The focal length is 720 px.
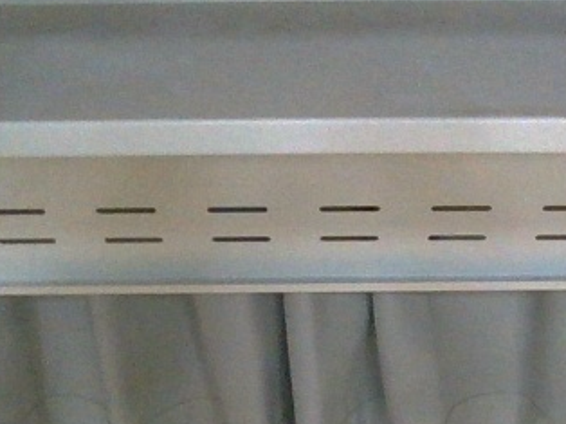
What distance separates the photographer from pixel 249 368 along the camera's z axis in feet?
2.282

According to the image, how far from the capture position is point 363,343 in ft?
2.289

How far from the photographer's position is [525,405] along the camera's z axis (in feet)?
2.354

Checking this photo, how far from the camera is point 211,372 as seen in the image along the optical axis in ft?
2.336

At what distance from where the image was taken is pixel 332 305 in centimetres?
65.6

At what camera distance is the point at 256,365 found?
69.4 centimetres

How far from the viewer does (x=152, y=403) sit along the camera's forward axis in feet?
2.430

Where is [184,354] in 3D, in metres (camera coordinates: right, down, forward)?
(-0.100, 0.147, 0.734)

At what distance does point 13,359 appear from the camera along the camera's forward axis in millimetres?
731

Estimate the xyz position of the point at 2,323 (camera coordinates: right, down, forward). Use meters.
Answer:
(-0.276, 0.111, 0.716)

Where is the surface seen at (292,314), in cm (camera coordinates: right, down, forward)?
(0.9, 9.4, 64.5)

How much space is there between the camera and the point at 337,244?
0.489 meters
